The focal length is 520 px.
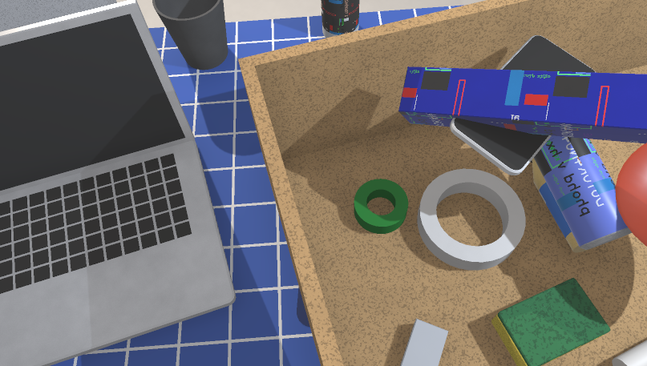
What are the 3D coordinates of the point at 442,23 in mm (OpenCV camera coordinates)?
(114, -154, 497)

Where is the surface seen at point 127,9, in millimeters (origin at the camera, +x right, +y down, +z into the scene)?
(-178, -158, 472)

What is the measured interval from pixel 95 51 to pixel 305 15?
1.530 meters

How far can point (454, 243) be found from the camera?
534mm

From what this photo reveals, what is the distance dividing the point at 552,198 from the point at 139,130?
1.510 ft

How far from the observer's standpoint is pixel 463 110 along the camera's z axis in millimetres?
464

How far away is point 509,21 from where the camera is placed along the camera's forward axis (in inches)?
20.56

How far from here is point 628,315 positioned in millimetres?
514

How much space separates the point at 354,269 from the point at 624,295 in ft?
0.903

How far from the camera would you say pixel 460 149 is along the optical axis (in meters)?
0.619

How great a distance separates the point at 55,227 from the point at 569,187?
53.7 cm

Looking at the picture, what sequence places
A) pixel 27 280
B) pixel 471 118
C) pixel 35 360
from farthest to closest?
pixel 27 280
pixel 35 360
pixel 471 118

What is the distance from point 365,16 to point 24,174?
1.584 ft

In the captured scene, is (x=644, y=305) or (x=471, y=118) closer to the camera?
(x=471, y=118)

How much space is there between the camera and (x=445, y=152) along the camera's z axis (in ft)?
2.025

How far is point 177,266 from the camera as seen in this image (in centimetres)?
54.9

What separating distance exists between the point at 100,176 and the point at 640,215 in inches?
22.23

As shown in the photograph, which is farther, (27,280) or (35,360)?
(27,280)

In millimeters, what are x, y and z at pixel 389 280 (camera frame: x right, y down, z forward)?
(69, 103, 541)

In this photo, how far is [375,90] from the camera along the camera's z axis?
0.556 meters

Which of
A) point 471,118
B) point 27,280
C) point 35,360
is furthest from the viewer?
point 27,280

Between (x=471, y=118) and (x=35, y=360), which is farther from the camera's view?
(x=35, y=360)

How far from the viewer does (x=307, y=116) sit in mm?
561
